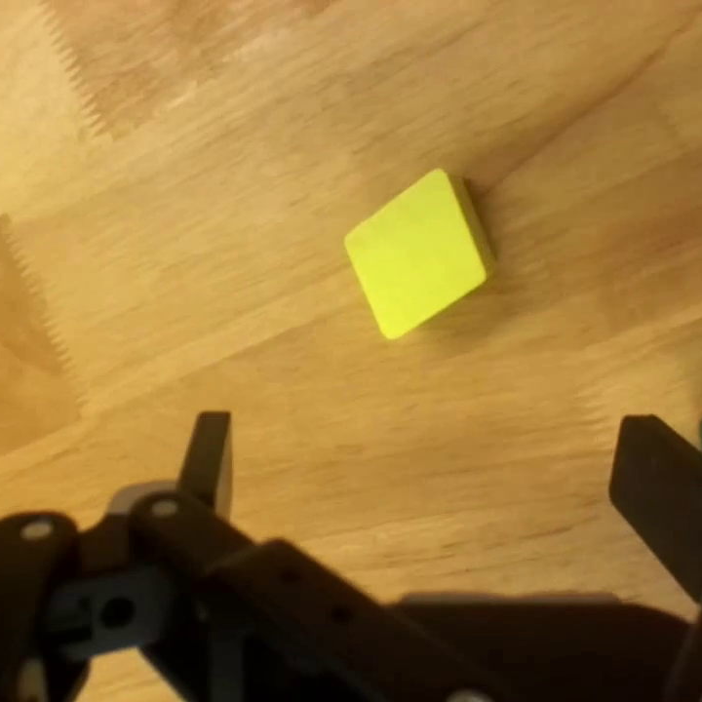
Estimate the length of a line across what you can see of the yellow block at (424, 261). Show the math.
Real span ≈ 2.8 cm
Edges: (387, 204), (452, 303)
Span in pixels = √((452 − 387)² + (303 − 204)²) = 118 px
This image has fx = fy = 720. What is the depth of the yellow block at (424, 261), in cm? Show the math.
Depth = focal length × real span ÷ span in pixels = 720 × 2.8 ÷ 118 = 17.1 cm
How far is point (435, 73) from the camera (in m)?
0.19
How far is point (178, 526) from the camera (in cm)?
11.0
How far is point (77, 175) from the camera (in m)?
0.24
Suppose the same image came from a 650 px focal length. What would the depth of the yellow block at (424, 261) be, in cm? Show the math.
Depth = focal length × real span ÷ span in pixels = 650 × 2.8 ÷ 118 = 15.4 cm
